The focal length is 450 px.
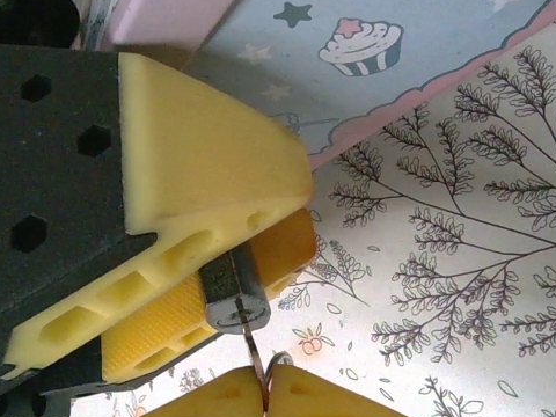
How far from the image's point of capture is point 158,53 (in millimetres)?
90

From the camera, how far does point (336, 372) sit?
163 mm

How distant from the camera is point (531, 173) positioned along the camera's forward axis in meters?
0.13

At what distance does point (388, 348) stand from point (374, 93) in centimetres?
8.6

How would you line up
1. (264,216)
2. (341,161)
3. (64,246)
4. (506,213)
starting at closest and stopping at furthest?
(64,246)
(264,216)
(506,213)
(341,161)

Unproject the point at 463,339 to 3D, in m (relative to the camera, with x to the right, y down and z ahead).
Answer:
(0.056, 0.040, 0.137)

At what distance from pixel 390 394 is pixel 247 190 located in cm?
10.3

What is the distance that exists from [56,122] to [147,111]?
1.5cm

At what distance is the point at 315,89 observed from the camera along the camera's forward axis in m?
0.11

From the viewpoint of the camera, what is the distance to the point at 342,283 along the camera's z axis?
0.17 m

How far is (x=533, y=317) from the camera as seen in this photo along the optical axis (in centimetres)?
12.7

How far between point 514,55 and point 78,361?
0.15 meters

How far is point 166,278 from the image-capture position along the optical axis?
0.259ft

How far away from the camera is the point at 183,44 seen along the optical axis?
0.09m

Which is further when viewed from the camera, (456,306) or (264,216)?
(456,306)

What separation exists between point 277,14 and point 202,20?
0.049 feet

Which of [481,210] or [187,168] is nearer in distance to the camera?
[187,168]

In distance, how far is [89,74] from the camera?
0.08 metres

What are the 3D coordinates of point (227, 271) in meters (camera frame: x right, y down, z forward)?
(-0.010, 0.013, 0.090)

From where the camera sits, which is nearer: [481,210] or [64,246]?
[64,246]

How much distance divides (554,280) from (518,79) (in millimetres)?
61

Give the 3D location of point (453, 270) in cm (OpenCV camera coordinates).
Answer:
(5.5, 1.9, 14.3)

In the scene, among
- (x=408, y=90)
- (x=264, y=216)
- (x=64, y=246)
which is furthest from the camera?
(x=408, y=90)
